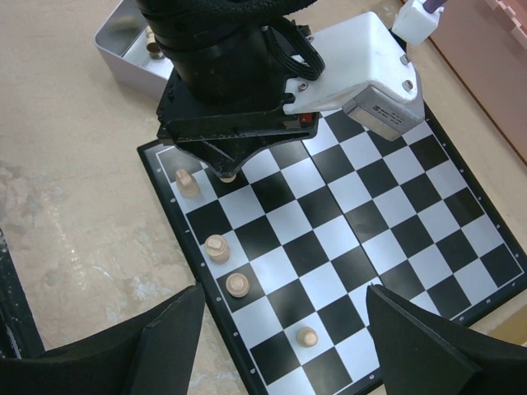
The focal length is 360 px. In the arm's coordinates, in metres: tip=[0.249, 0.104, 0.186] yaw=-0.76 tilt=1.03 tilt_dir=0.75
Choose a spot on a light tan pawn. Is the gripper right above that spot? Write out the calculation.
Light tan pawn: pixel (186, 184)
Going straight down, the gripper lands at: (264, 301)
Offset right in the image ≈ -0.068 m
Offset up in the image ≈ 0.092 m
Image right, in the arm's axes = (cos(yaw), sin(yaw)) = (cos(-0.76), sin(-0.76)) = (0.725, -0.689)
Image up, in the arm's axes = (-sin(yaw), cos(yaw)) = (0.689, 0.725)
Move = offset right × image right + offset up × image up = -0.068 × (0.725, -0.689) + 0.092 × (0.689, 0.725) = (0.014, 0.114) m
Target = tip + move = (0.249, 0.104) + (0.014, 0.114) = (0.263, 0.218) m
Length of the move = √(0.014² + 0.114²) = 0.115 m
Lined up (within 0.02 m)? 0.115 ≥ 0.02, so no
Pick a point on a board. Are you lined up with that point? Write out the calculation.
Board: pixel (351, 210)
Going straight down, the gripper lands at: (264, 301)
Offset right in the image ≈ 0.078 m
Offset up in the image ≈ 0.081 m
Image right, in the arm's axes = (cos(yaw), sin(yaw)) = (cos(-0.76), sin(-0.76)) = (0.725, -0.689)
Image up, in the arm's axes = (-sin(yaw), cos(yaw)) = (0.689, 0.725)
Move = offset right × image right + offset up × image up = 0.078 × (0.725, -0.689) + 0.081 × (0.689, 0.725) = (0.112, 0.005) m
Target = tip + move = (0.249, 0.104) + (0.112, 0.005) = (0.361, 0.109) m
Length of the move = √(0.112² + 0.005²) = 0.112 m
Lined up (within 0.02 m)? 0.112 ≥ 0.02, so no
